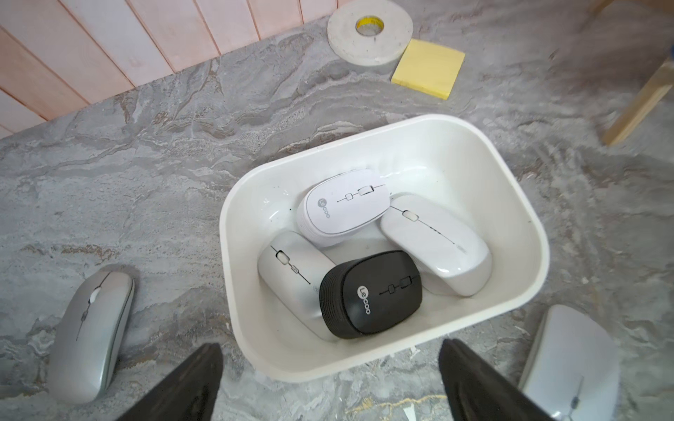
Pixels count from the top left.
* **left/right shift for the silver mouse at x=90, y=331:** left 21.9 centimetres
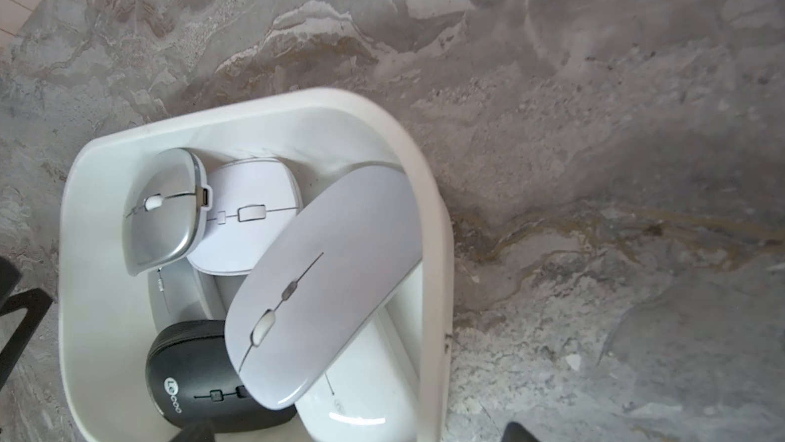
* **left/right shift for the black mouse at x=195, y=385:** left 8.6 centimetres
